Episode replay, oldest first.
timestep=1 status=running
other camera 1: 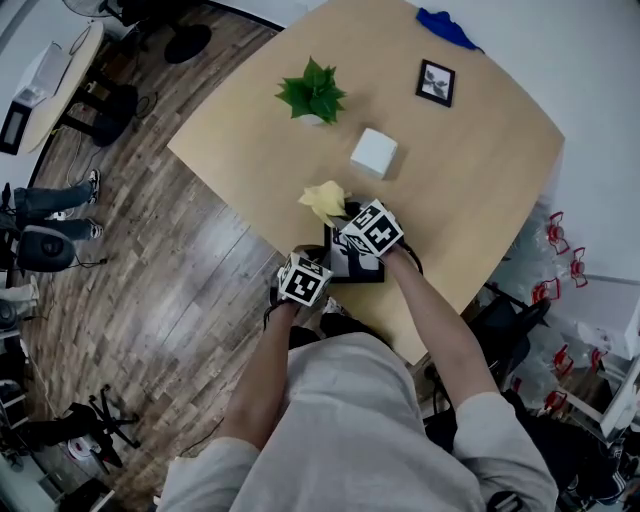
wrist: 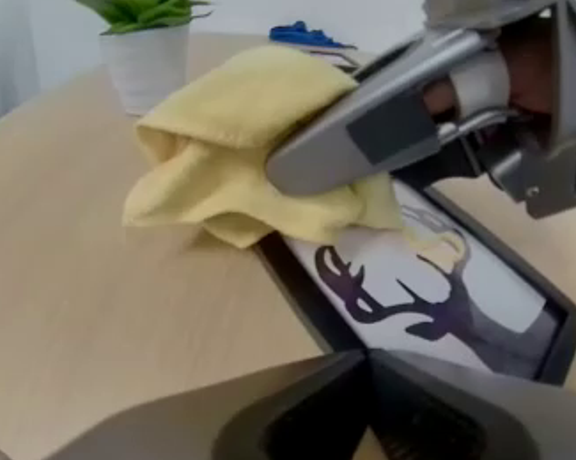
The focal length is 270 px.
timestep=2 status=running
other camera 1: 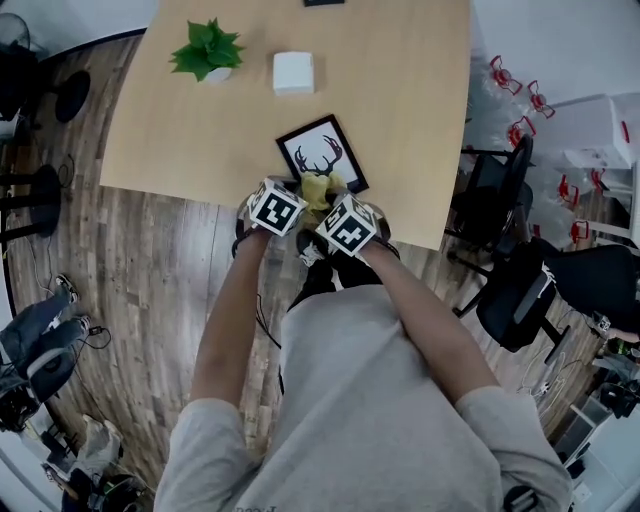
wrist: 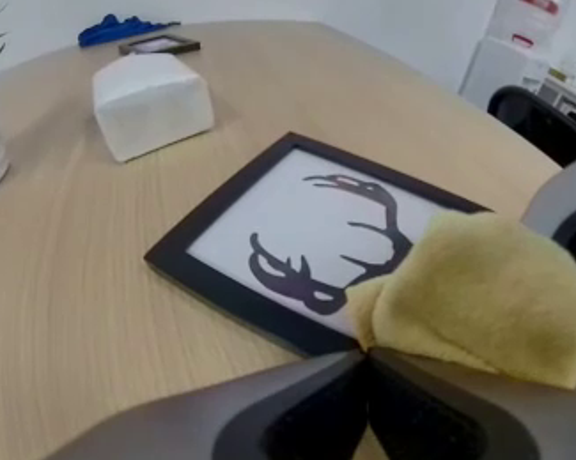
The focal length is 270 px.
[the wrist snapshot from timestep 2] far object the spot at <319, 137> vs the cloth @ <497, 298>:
the spot at <319, 137>
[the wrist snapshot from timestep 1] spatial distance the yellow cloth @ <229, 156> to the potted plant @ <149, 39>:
0.228 meters
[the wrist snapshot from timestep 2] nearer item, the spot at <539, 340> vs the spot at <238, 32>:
the spot at <539, 340>
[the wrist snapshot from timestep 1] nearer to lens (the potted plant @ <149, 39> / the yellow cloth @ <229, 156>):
the yellow cloth
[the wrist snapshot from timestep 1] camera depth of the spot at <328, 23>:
0.705 meters
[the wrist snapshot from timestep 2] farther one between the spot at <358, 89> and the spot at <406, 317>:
the spot at <358, 89>
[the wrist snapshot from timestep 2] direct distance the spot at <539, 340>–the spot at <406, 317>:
0.040 meters
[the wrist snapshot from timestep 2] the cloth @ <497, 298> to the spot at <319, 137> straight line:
0.217 meters
